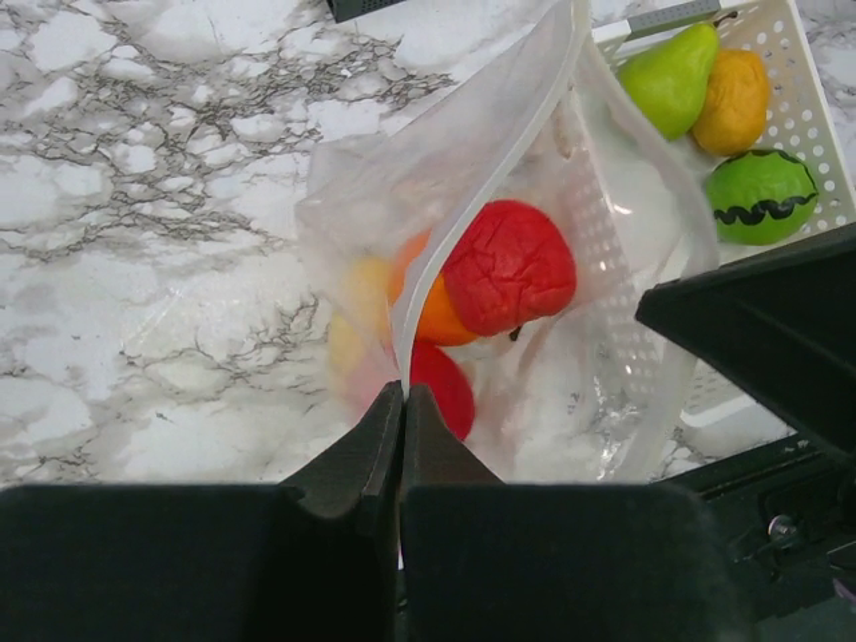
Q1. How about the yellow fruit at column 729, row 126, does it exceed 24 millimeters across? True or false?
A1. true

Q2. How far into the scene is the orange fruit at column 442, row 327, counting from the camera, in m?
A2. Roughly 0.293 meters from the viewpoint.

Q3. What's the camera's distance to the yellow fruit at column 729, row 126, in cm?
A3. Estimated at 42.5 centimeters.

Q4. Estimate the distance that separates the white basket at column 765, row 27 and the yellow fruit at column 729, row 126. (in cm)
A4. About 8.4 centimeters.

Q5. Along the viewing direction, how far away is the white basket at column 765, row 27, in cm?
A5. 42.2 centimeters from the camera.

